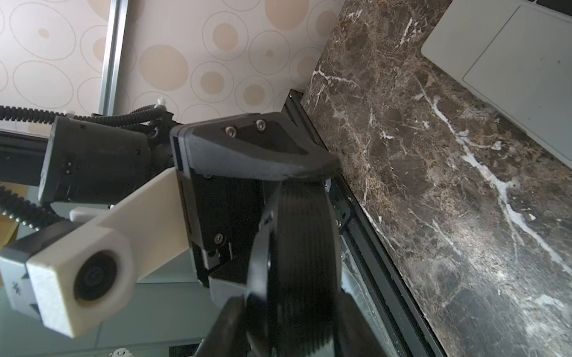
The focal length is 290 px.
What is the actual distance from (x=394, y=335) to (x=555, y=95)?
1.002 feet

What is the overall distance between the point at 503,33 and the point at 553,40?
48mm

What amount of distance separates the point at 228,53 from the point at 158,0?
6.79 inches

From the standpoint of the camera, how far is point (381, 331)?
1.321 feet

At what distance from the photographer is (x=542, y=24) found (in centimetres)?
25.8

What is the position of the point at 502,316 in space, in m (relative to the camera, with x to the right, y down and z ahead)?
(0.204, 0.120, 0.281)

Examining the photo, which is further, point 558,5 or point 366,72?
point 366,72

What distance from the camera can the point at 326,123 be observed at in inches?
23.09

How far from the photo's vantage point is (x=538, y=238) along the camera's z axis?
259mm

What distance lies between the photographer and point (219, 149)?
0.15 m

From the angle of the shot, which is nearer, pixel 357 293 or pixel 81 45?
pixel 357 293

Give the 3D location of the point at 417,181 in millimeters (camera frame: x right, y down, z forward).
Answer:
(173, 1, 376)

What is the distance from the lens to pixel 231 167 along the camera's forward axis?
14.6 cm

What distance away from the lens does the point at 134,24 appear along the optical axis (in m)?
0.57

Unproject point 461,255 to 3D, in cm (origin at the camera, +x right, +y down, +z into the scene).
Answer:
(19.1, 7.7, 32.0)

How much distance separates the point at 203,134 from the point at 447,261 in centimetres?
31.0

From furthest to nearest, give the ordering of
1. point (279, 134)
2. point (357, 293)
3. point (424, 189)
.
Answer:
point (357, 293)
point (424, 189)
point (279, 134)

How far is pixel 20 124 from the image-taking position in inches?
25.28

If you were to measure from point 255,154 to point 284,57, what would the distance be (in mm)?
617

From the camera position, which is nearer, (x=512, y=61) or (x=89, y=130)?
(x=89, y=130)

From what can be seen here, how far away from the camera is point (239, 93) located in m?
0.72

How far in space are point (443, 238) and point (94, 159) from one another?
35.3cm

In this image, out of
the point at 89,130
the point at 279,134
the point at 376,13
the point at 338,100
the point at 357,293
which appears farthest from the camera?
the point at 338,100
